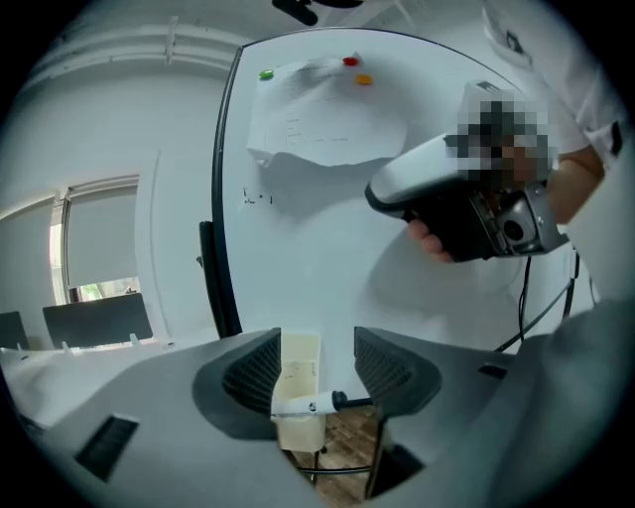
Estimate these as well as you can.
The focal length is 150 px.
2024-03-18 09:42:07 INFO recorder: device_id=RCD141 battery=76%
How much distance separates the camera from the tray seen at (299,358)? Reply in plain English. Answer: 15.5 centimetres from the camera.
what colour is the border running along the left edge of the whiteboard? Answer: The border is black.
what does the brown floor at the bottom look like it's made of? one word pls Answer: Wood
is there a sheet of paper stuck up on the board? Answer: Yes, a sheet of paper is stuck near the top of the board.
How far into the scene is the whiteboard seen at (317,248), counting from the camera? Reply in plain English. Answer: Around 17.9 centimetres.
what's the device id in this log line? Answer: It's RCD141
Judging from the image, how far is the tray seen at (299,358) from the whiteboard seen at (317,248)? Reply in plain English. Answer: Around 13.4 centimetres.
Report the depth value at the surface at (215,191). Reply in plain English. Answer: Roughly 18.6 centimetres from the viewpoint.
